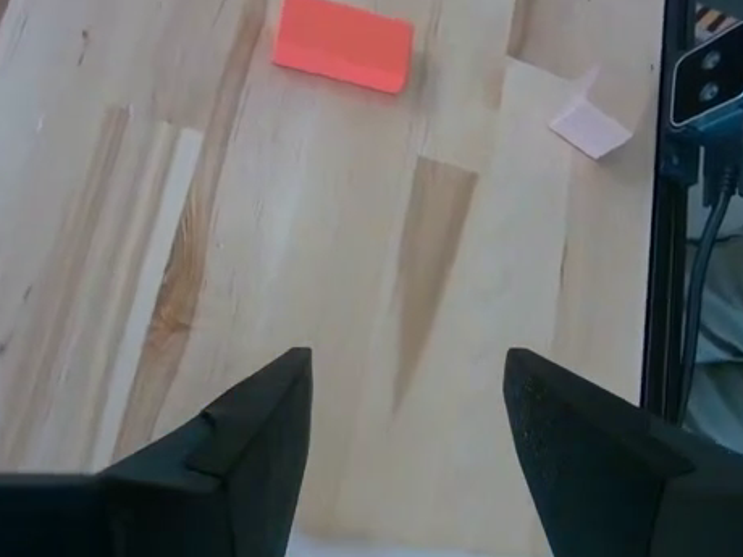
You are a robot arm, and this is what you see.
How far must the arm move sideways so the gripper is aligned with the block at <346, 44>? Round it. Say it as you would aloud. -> left two centimetres
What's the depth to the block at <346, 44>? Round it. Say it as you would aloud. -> twenty-three centimetres
